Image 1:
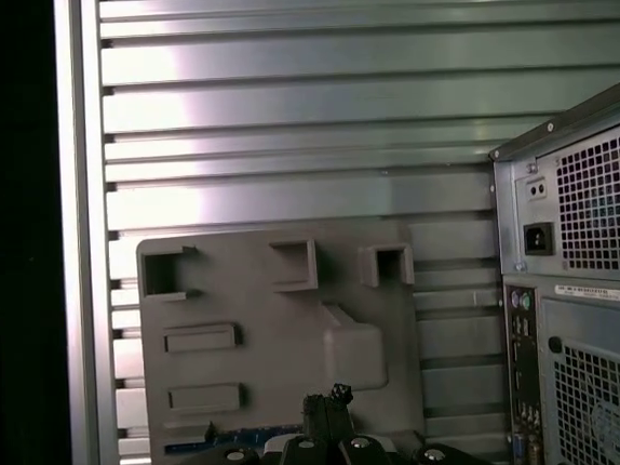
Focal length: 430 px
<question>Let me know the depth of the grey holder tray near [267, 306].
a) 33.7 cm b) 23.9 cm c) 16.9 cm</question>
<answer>a) 33.7 cm</answer>
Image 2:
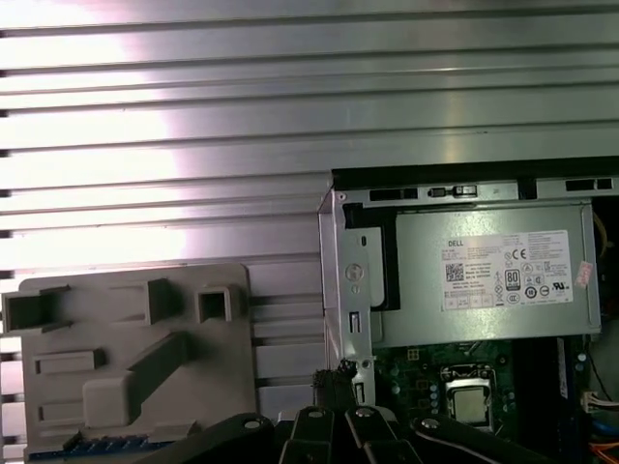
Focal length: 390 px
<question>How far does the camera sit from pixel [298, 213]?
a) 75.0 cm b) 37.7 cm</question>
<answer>b) 37.7 cm</answer>
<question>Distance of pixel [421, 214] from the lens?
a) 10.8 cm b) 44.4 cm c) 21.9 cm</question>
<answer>c) 21.9 cm</answer>
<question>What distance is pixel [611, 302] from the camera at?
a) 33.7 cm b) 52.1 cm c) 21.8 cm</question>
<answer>a) 33.7 cm</answer>
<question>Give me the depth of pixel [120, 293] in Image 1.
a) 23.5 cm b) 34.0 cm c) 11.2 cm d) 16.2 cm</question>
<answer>b) 34.0 cm</answer>
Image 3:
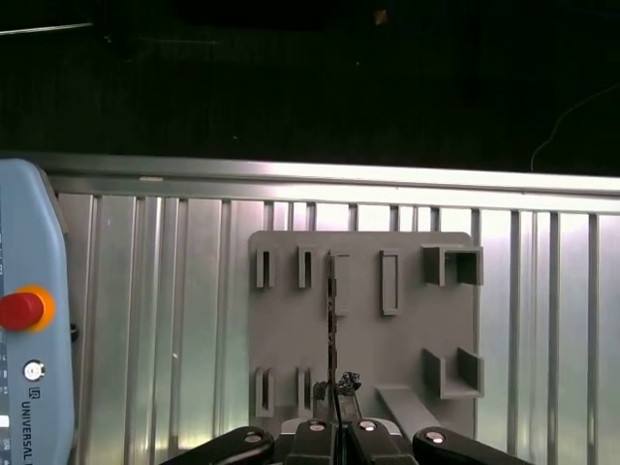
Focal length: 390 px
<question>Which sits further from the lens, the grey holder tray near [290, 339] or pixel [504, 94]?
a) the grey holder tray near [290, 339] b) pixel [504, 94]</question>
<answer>b) pixel [504, 94]</answer>
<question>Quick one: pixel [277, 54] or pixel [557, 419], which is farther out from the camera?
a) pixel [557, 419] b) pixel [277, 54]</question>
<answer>b) pixel [277, 54]</answer>
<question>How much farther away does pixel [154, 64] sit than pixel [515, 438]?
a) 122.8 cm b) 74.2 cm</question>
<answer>b) 74.2 cm</answer>
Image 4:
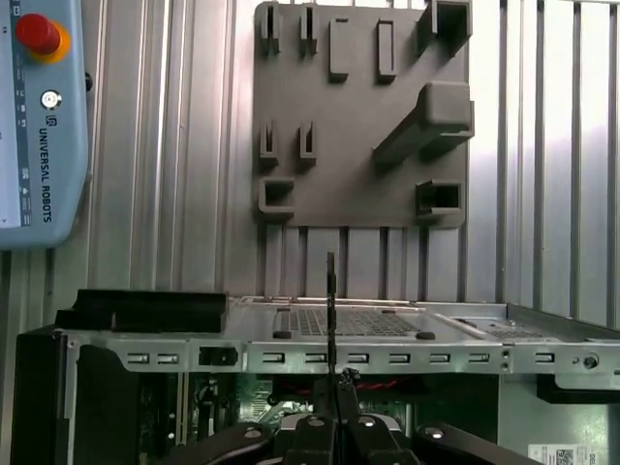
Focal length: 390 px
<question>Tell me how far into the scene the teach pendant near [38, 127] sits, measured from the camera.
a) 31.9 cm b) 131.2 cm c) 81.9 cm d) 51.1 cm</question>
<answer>a) 31.9 cm</answer>
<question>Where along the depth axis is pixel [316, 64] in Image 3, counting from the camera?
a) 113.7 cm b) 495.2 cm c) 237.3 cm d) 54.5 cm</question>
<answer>a) 113.7 cm</answer>
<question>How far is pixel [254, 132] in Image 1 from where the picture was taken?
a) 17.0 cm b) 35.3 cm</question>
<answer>b) 35.3 cm</answer>
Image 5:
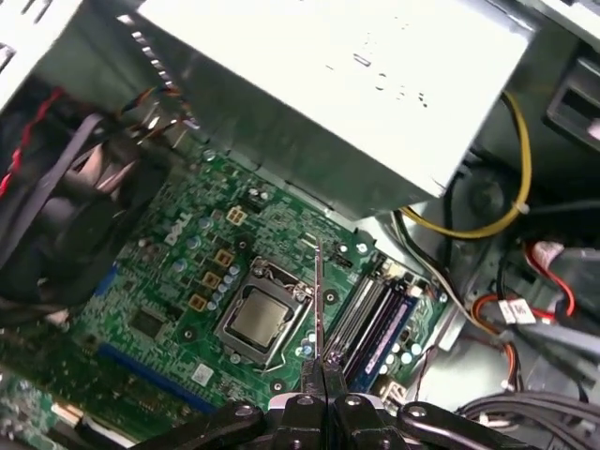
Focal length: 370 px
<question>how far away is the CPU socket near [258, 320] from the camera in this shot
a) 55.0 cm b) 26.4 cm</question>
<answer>b) 26.4 cm</answer>
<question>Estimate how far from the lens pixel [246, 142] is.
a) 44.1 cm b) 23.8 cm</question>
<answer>b) 23.8 cm</answer>
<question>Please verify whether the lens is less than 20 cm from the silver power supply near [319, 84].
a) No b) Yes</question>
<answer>b) Yes</answer>
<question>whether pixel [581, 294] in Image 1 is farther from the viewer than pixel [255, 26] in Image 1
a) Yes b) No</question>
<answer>b) No</answer>
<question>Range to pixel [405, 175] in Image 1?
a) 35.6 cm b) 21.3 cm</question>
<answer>a) 35.6 cm</answer>
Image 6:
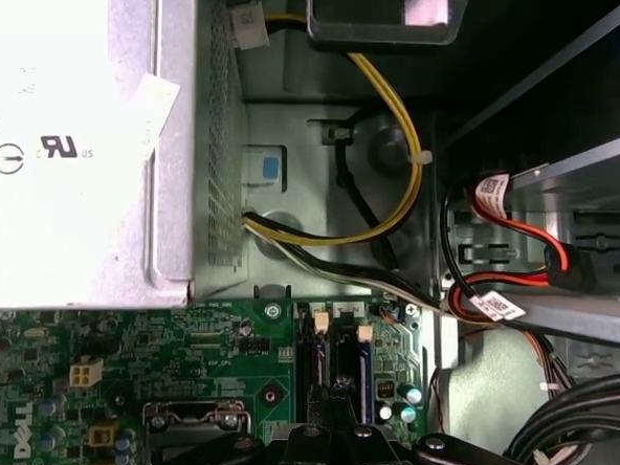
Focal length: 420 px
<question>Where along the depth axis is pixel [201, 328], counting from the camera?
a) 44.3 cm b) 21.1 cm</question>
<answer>b) 21.1 cm</answer>
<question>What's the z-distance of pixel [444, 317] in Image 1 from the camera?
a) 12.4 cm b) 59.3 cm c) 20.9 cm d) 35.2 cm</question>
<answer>d) 35.2 cm</answer>
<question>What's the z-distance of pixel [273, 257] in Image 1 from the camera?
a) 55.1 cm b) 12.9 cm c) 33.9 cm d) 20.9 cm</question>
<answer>c) 33.9 cm</answer>
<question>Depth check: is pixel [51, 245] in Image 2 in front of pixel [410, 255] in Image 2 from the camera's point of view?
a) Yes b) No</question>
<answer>b) No</answer>
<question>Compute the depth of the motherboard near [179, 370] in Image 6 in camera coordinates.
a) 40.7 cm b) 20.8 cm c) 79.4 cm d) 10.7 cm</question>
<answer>b) 20.8 cm</answer>
